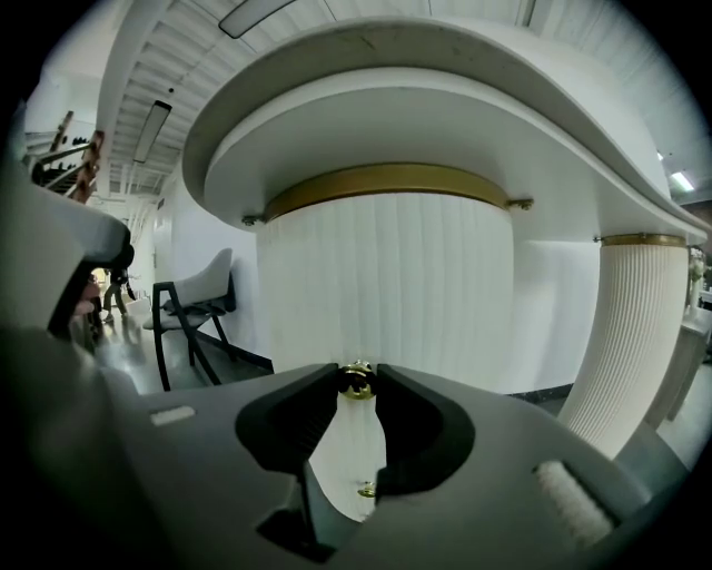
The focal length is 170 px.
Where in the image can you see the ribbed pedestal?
[389,279]

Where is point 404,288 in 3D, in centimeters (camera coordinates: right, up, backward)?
(2.6, -0.3, -9.5)

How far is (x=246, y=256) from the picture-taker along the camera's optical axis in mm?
876

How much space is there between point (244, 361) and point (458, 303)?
1.35m

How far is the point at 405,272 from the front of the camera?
9.4cm

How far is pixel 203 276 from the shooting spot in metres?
0.61

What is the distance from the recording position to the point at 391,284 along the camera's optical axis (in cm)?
9.5

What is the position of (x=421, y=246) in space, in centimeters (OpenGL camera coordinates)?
(3.5, 2.1, -9.0)

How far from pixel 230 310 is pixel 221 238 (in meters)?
0.50

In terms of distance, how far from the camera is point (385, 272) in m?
0.10

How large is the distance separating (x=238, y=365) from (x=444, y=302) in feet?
4.37

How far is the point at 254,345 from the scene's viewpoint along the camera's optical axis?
3.124 ft

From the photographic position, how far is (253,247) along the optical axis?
850mm

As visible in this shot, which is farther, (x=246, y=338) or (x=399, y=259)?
(x=246, y=338)

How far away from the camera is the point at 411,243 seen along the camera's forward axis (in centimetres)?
9.0
